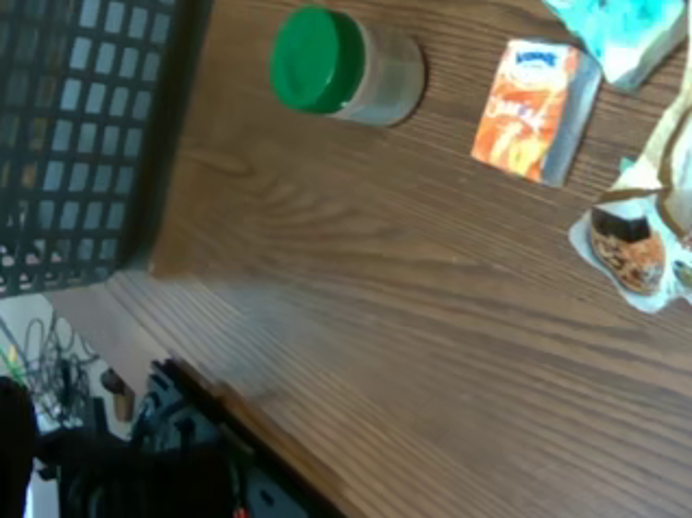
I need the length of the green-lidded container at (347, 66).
~10.0 centimeters
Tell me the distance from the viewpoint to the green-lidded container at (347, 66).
~42.5 centimeters
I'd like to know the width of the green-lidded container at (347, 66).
~5.8 centimeters
